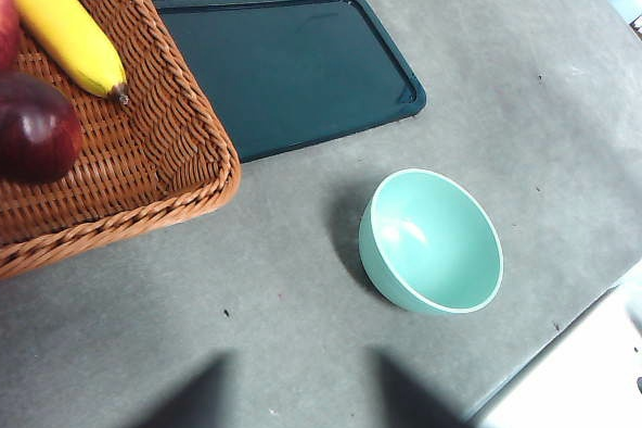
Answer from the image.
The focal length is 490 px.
When the brown wicker basket at column 158, row 163 is dragged toward the photo's centre, which side of it leads, right or left? Answer in JSON.
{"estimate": "right"}

If a vertical line through the gripper splits the frame and I delete the piece lacking the banana at column 52, row 13, is it the right or left piece that gets deleted? Answer in JSON.
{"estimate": "right"}

